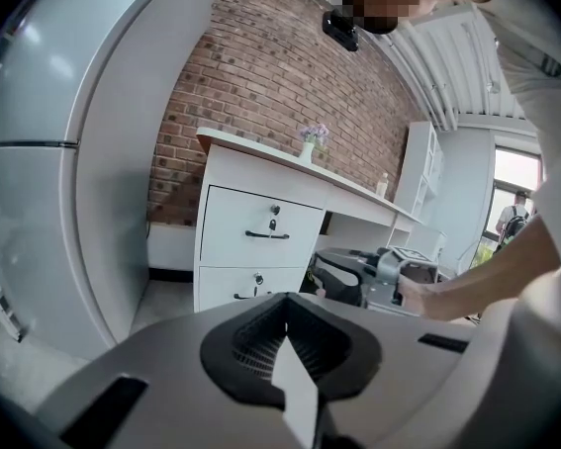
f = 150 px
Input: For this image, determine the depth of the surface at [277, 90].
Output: 0.695 m
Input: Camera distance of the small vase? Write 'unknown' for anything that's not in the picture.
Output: 0.676 m
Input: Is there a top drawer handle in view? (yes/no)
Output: yes
